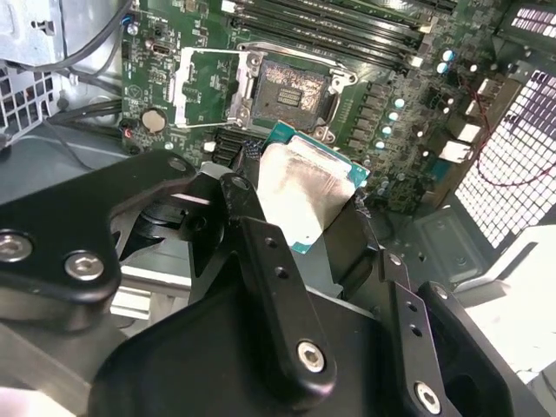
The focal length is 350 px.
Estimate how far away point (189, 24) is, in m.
0.268
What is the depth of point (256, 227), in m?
0.089
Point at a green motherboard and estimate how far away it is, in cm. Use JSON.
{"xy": [363, 76], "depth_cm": 28.7}
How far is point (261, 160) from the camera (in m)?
0.137
